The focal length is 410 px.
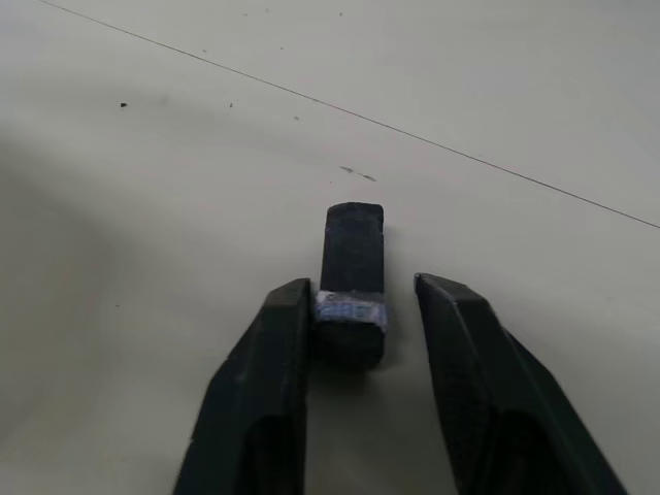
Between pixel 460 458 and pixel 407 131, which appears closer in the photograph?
pixel 460 458

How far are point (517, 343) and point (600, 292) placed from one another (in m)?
0.056

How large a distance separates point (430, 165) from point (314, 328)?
0.246ft

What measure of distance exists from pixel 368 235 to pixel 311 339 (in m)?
0.028

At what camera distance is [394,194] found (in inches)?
5.03

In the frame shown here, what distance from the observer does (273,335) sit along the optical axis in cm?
7.1

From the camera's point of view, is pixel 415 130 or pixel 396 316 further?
pixel 415 130

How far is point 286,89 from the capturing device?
15.6 cm

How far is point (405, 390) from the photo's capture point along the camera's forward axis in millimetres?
92

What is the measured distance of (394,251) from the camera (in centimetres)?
11.6

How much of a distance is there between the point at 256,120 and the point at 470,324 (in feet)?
0.356

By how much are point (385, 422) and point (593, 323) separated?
0.061 meters

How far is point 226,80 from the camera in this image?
0.159 m

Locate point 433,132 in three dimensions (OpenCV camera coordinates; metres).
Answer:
(0.039, -0.041, 0.143)

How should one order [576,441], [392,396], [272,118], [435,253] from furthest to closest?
[272,118]
[435,253]
[392,396]
[576,441]

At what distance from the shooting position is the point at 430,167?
0.441ft

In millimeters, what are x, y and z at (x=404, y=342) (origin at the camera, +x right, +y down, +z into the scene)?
(20, 23, 100)

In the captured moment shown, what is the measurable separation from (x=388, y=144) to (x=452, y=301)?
7.7 cm

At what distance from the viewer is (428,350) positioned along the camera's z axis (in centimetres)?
8.9

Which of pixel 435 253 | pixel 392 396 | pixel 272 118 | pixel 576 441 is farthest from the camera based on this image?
pixel 272 118

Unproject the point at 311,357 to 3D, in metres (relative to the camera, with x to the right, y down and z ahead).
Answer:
(-0.003, 0.024, 0.088)

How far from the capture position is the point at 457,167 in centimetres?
13.5

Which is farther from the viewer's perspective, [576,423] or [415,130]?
[415,130]
